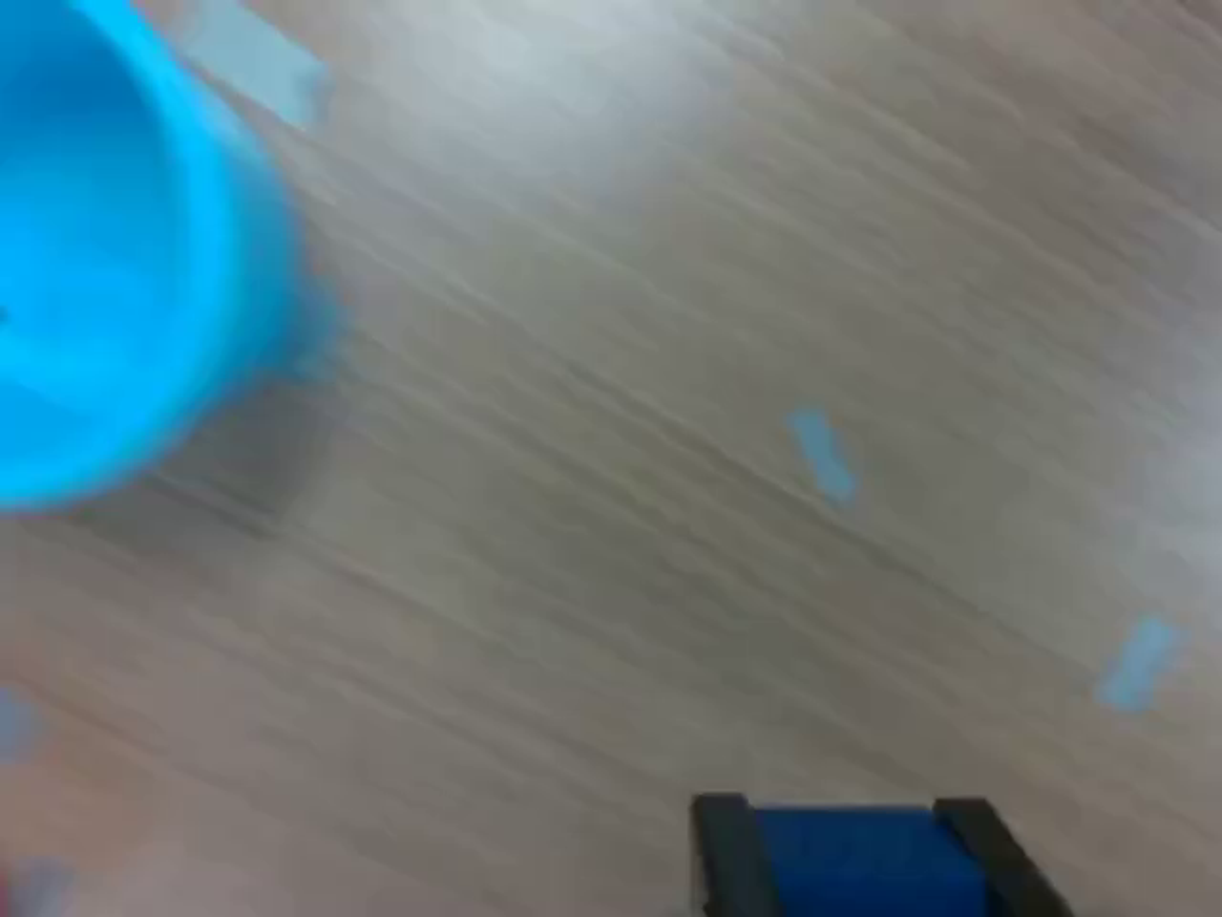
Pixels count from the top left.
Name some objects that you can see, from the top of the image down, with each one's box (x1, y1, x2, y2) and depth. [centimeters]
blue plastic cup: [0, 0, 296, 510], 27.3 cm
blue tape piece: [181, 0, 328, 130], 27.3 cm
blue tape piece: [789, 409, 857, 504], 28.5 cm
blue tape piece: [1094, 617, 1182, 713], 29.2 cm

